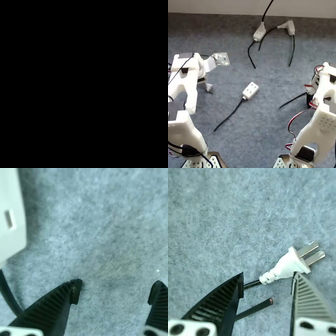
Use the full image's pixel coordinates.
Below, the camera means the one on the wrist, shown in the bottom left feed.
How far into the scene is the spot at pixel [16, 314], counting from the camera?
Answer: Around 10cm.
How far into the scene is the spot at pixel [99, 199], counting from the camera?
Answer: Around 8cm.
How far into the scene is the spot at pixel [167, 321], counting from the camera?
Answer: Around 8cm.
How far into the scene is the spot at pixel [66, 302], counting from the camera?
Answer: Around 9cm.
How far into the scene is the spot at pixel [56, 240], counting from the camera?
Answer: Around 8cm.
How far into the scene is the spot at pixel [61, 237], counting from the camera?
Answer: Around 8cm.
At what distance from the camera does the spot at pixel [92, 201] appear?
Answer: Around 8cm.
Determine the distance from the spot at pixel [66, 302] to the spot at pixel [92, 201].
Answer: Around 6cm.
